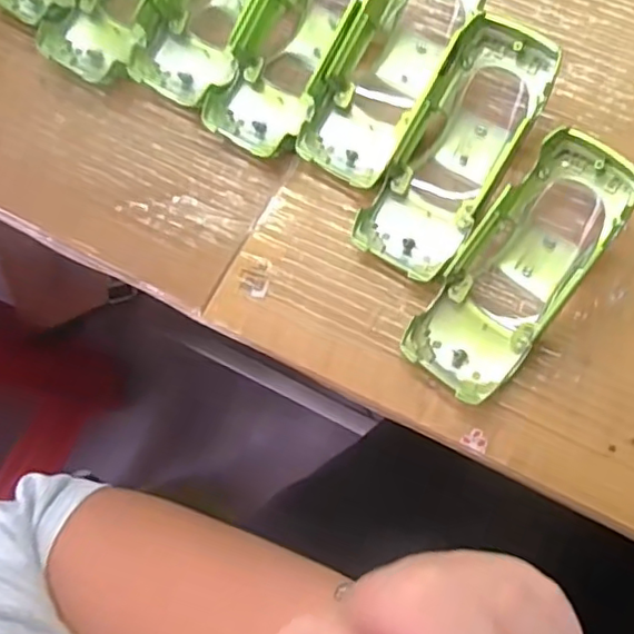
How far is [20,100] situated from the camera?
1.367ft

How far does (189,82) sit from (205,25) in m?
0.038

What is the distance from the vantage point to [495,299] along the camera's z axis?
321 millimetres

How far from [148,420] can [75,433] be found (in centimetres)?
10.9

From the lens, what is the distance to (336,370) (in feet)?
1.085

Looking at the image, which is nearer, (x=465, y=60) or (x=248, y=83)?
(x=465, y=60)

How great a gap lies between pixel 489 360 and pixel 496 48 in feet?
0.526

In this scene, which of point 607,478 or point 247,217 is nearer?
point 607,478

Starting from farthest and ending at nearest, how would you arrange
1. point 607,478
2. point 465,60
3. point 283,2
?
point 283,2 → point 465,60 → point 607,478

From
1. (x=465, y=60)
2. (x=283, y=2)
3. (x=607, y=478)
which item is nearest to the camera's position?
(x=607, y=478)

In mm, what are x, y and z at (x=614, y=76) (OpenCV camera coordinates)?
(164, -133, 338)

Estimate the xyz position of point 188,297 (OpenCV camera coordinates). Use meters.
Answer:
(-0.062, -0.011, 0.355)

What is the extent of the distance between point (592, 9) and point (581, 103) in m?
0.064

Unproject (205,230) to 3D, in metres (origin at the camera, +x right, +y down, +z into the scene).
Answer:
(-0.055, -0.046, 0.360)

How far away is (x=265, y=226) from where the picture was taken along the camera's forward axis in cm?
35.7

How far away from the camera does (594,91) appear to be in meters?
0.338

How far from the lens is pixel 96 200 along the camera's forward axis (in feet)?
1.261

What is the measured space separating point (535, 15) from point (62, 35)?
0.881 feet

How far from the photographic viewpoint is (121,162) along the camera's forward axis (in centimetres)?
38.5

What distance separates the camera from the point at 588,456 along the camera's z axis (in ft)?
0.963

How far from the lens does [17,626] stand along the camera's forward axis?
29.0 centimetres

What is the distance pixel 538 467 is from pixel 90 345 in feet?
2.937

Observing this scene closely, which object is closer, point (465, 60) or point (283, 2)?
point (465, 60)
